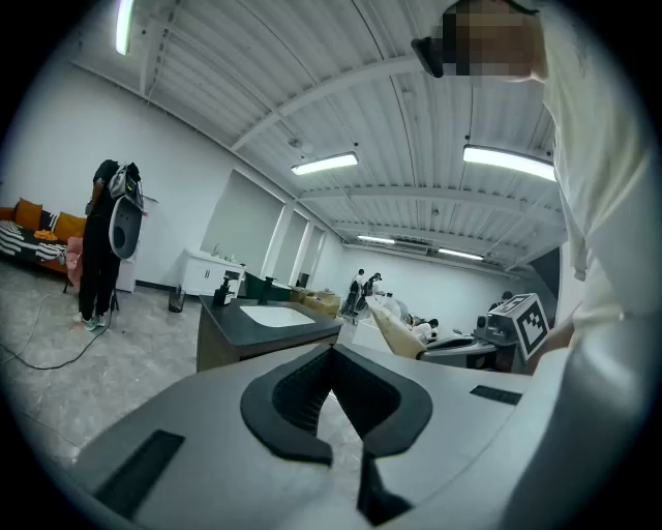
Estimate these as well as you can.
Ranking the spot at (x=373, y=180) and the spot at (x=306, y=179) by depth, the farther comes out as the spot at (x=306, y=179).
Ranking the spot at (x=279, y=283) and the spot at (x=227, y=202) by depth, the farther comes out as the spot at (x=279, y=283).
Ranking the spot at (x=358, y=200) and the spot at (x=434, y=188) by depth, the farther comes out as the spot at (x=358, y=200).
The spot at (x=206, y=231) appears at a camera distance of 2.37 meters.
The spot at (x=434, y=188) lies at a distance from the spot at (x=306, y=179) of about 2.49 meters.
